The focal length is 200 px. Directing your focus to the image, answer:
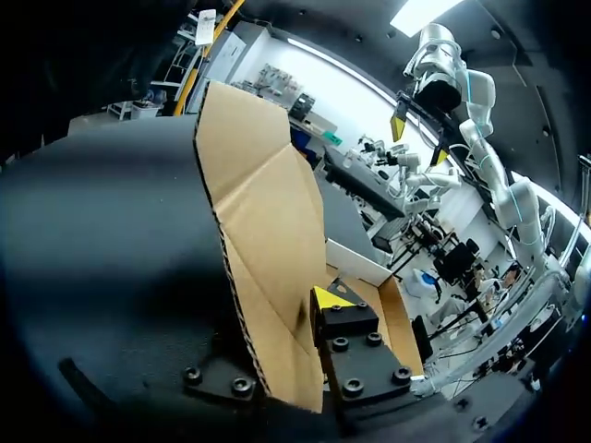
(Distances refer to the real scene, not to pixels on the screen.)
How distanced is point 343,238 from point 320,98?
474.5cm

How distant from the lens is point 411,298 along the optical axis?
2006 mm

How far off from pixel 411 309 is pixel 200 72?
5073mm

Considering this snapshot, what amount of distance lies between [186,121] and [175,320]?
576 millimetres

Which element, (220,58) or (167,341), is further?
(220,58)

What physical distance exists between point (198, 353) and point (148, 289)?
68 millimetres

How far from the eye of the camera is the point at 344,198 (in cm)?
66.2

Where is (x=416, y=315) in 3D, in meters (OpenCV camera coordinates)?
(1.376, 1.138, 1.741)

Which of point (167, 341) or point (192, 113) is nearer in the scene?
point (167, 341)

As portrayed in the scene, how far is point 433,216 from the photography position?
5.06 m

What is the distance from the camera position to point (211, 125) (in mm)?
69

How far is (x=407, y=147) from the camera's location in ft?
6.38

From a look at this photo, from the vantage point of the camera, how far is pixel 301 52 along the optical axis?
3594 millimetres

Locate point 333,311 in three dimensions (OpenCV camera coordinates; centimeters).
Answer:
(1.7, 4.4, 8.2)

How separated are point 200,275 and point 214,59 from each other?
4191 mm

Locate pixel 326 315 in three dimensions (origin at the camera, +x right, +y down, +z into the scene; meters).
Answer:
(0.013, 0.044, 0.078)

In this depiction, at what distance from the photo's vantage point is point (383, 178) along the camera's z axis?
4010 millimetres

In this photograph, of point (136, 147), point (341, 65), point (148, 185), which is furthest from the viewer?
point (341, 65)

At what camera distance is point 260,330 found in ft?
0.23

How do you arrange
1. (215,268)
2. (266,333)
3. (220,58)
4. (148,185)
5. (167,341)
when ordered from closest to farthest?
(266,333) < (167,341) < (215,268) < (148,185) < (220,58)

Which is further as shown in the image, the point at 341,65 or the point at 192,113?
the point at 341,65

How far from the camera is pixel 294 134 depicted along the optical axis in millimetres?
4258

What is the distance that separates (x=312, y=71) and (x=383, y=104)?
6.376 ft
